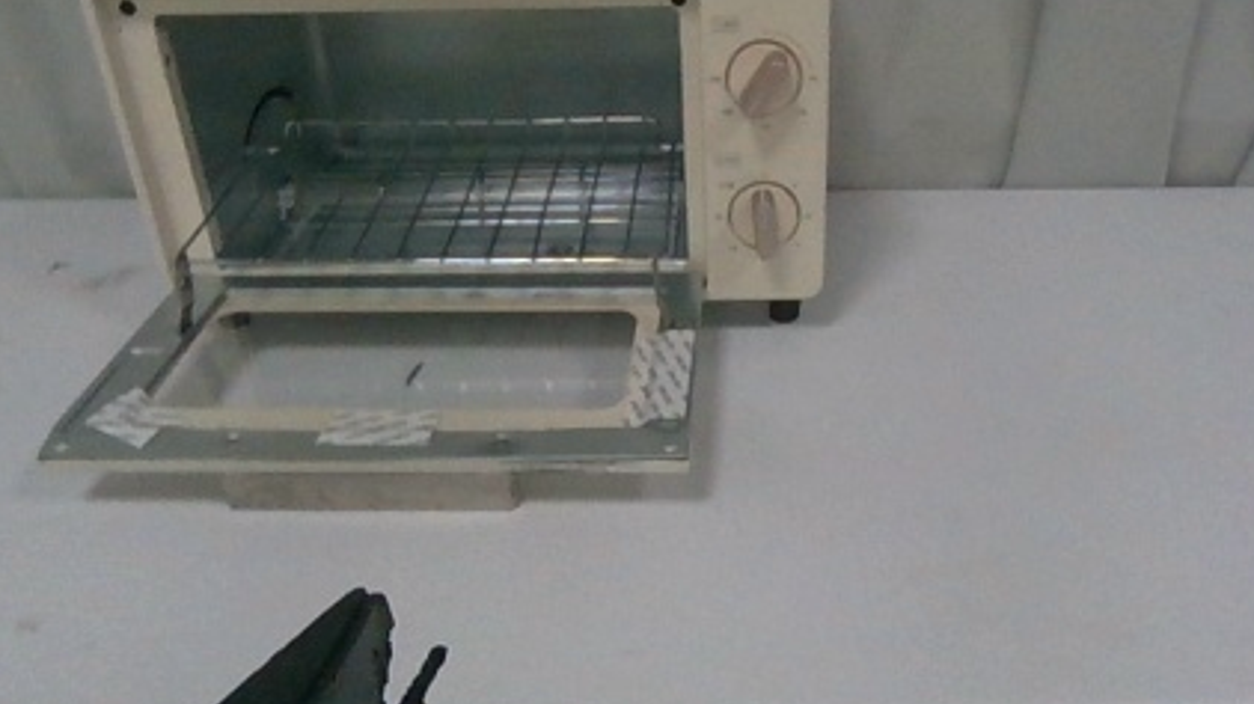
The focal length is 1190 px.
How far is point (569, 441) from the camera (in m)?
0.520
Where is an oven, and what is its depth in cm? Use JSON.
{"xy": [465, 152], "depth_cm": 77.2}
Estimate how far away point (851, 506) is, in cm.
54.1
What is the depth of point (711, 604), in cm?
48.0
